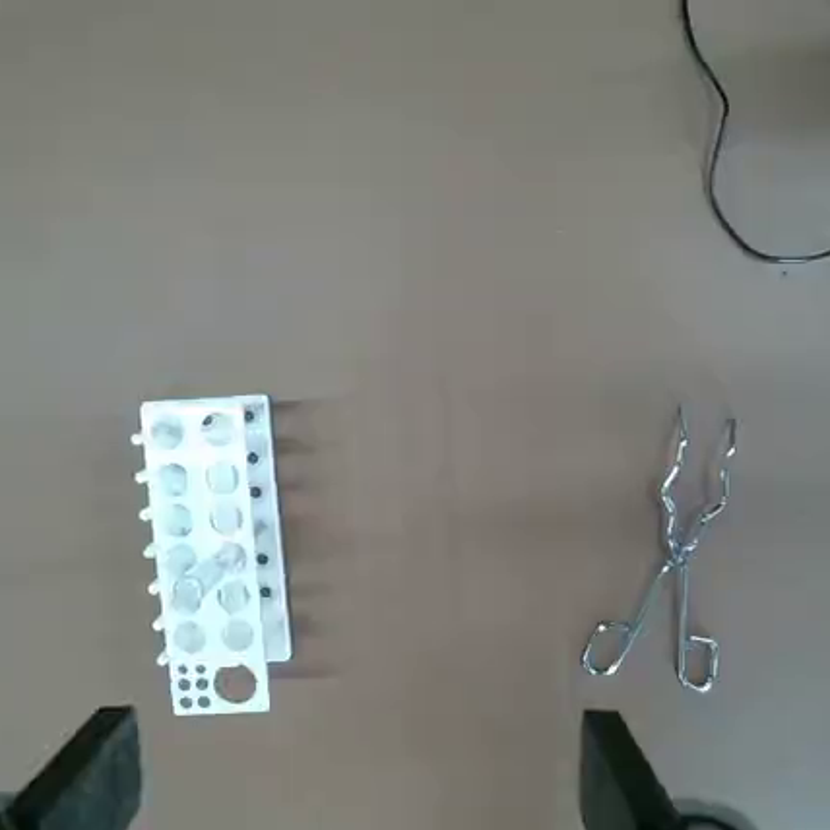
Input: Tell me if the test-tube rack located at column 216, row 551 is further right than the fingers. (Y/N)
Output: N.
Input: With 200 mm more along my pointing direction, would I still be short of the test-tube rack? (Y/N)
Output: Y.
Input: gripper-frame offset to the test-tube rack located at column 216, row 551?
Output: 128 mm left; 48 mm down; 359 mm forward.
